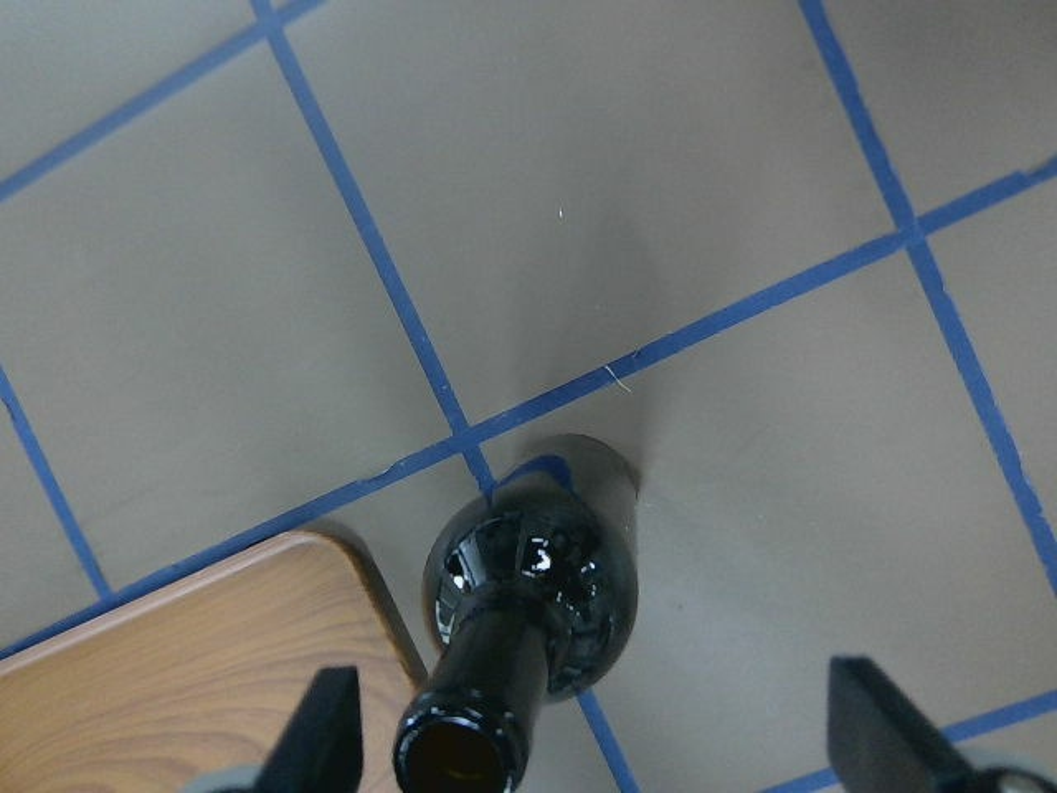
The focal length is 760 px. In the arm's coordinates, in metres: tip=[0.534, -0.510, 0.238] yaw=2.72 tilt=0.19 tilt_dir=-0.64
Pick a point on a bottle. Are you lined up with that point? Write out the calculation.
Bottle: pixel (535, 595)
Where the gripper would land: (621, 557)
Error right in the image ≈ -0.023 m
Error up in the image ≈ -0.004 m
Image right, in the arm's axes = (cos(yaw), sin(yaw)) = (cos(2.72), sin(2.72)) = (-0.912, 0.409)
Image up, in the arm's axes = (-sin(yaw), cos(yaw)) = (-0.409, -0.912)
Move = error right × image right + error up × image up = -0.023 × (-0.912, 0.409) + (-0.004) × (-0.409, -0.912) = (0.023, -0.006) m
Goal = tip + move = (0.534, -0.510) + (0.023, -0.006) = (0.557, -0.516) m
Length of the move = √(0.023² + (-0.006)²) = 0.024 m
Lined up (within 0.02 m)? 0.024 ≥ 0.02, so no
